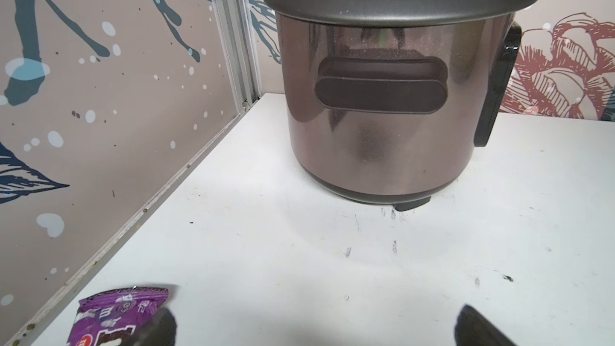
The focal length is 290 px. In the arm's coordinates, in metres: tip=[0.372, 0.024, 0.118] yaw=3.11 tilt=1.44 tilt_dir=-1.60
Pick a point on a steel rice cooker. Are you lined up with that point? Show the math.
Steel rice cooker: pixel (400, 36)
Going straight down, the gripper lands: below the image
Offset right in the image ≈ 0.055 m
Offset up in the image ≈ 0.127 m
Image right, in the arm's axes = (cos(yaw), sin(yaw)) = (cos(3.11), sin(3.11)) = (-1.000, 0.032)
Image up, in the arm's axes = (-sin(yaw), cos(yaw)) = (-0.032, -1.000)
Move = offset right · image right + offset up · image up = 0.055 · (-1.000, 0.032) + 0.127 · (-0.032, -1.000) = (-0.059, -0.125) m
New position = tip + move = (0.372, 0.024) + (-0.059, -0.125) = (0.313, -0.101) m
Length of the move = √((-0.059)² + (-0.125)²) = 0.138 m
Lined up (within 0.02 m)? 0.138 ≥ 0.02, so no
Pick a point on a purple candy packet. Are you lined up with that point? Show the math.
Purple candy packet: pixel (115, 312)
Going straight down, the gripper lands: below the image
Offset right in the image ≈ -0.140 m
Offset up in the image ≈ 0.058 m
Image right, in the arm's axes = (cos(yaw), sin(yaw)) = (cos(3.11), sin(3.11)) = (-1.000, 0.032)
Image up, in the arm's axes = (-sin(yaw), cos(yaw)) = (-0.032, -1.000)
Move = offset right · image right + offset up · image up = -0.140 · (-1.000, 0.032) + 0.058 · (-0.032, -1.000) = (0.138, -0.062) m
New position = tip + move = (0.372, 0.024) + (0.138, -0.062) = (0.510, -0.038) m
Length of the move = √(0.138² + (-0.062)²) = 0.151 m
Lined up (within 0.02 m)? 0.151 ≥ 0.02, so no
